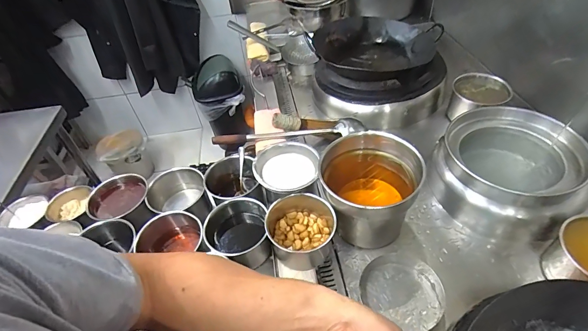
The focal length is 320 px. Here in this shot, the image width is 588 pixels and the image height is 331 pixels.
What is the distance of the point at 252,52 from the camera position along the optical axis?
153.5 cm

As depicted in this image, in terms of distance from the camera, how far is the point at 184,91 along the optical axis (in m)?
2.005

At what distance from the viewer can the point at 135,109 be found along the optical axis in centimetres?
208.3

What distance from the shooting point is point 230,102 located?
1.889 meters

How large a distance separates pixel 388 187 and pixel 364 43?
2.491 feet

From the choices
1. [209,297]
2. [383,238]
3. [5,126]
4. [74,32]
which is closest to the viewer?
[209,297]

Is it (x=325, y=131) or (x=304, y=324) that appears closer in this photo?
(x=304, y=324)

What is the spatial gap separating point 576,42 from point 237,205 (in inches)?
47.68

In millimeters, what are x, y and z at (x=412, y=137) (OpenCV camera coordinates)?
(415, -99, 1133)

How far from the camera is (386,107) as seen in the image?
3.813 ft

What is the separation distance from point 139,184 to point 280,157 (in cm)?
40.4

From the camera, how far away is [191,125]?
2.263 metres

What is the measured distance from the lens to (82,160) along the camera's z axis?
1.390 meters

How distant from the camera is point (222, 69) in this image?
6.238ft

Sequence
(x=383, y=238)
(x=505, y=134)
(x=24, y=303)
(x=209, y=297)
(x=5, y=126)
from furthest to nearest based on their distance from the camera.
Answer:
(x=5, y=126) → (x=505, y=134) → (x=383, y=238) → (x=209, y=297) → (x=24, y=303)

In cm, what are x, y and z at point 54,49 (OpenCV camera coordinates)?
(-121.8, -59.0, 164.9)

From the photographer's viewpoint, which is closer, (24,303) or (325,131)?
(24,303)

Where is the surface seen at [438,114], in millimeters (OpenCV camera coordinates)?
(538, -189, 1207)

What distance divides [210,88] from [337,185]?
1.317 m

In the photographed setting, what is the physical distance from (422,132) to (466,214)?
35.1cm

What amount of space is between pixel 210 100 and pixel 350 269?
136.5 centimetres

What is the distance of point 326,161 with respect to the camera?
33.42 inches

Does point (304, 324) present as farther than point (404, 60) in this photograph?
No
